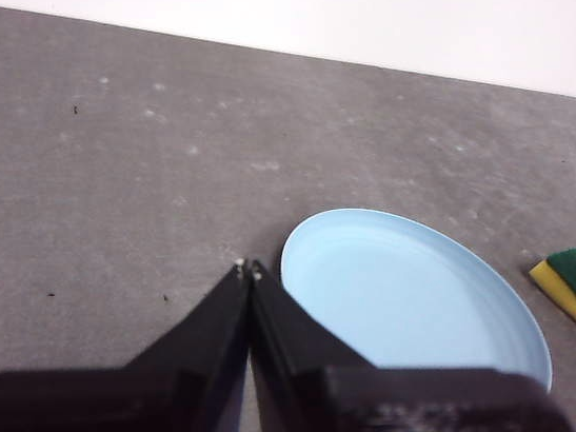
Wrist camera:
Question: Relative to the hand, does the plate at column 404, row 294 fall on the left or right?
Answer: Right.

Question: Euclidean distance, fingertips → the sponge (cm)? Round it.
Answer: Roughly 41 centimeters.

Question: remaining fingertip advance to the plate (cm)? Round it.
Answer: Roughly 22 centimeters.

